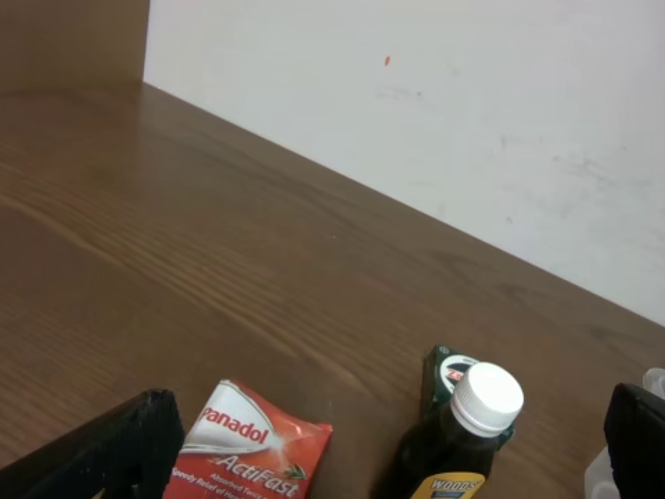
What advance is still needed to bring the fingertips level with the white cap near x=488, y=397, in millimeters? 83 mm
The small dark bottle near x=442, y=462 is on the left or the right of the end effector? right
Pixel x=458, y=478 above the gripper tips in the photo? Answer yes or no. no
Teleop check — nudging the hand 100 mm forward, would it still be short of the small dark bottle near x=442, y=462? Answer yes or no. no
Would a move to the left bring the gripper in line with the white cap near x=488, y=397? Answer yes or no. no
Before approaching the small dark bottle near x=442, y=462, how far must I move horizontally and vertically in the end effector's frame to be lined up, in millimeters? 29 mm right / 114 mm down
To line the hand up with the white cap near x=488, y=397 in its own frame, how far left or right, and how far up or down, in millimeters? 48 mm right / 77 mm down
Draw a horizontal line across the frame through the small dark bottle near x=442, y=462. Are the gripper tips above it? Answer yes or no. yes
